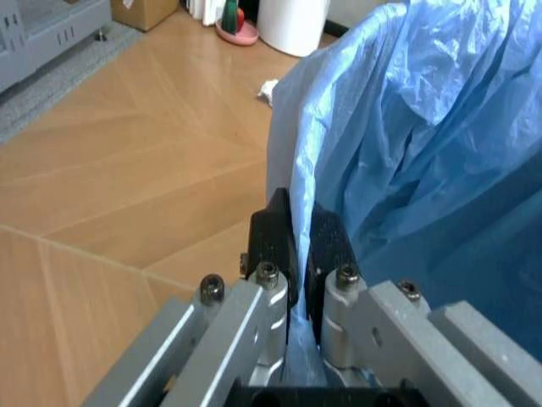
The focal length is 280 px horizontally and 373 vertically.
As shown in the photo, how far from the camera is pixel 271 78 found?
117.6cm

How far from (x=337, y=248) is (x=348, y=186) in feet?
0.32

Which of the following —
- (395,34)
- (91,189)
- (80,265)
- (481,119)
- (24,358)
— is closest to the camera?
(395,34)

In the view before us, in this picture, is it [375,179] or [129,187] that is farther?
[129,187]

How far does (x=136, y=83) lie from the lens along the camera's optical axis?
2.987 ft

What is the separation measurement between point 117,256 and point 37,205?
0.620ft

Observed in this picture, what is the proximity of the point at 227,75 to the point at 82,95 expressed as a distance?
50.0 cm

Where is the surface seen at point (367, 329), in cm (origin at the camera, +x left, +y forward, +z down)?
(-2.8, 7.9, 2.7)

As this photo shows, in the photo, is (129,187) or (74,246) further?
(129,187)

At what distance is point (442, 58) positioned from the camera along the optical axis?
145 millimetres

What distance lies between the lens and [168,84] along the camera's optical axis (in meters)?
0.95

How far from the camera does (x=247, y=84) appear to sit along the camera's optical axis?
1096mm

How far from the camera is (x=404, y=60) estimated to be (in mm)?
146

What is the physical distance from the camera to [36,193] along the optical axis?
22.40 inches

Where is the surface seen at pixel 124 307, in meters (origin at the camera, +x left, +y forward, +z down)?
(0.252, 0.479, 0.132)

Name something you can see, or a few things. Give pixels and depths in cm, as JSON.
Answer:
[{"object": "crinkly light blue bag", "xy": [423, 153], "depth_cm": 17.8}]

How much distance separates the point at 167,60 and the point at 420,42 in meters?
1.08

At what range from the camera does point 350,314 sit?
0.09m
